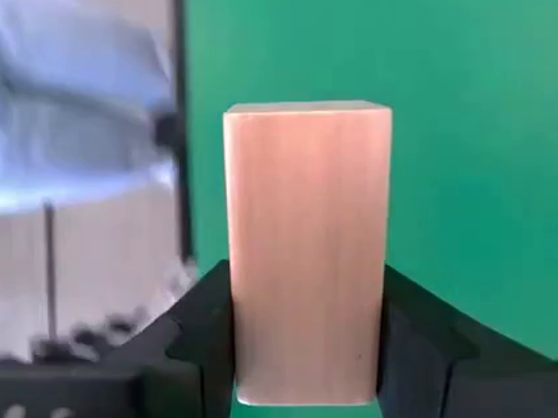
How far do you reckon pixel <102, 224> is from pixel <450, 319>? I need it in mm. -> 1126
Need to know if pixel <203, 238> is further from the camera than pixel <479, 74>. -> yes
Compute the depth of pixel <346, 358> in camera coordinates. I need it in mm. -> 85
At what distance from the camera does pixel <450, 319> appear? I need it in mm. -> 73
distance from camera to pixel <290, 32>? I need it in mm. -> 232
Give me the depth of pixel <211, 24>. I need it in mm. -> 266
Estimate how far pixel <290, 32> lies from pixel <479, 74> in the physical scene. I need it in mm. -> 101
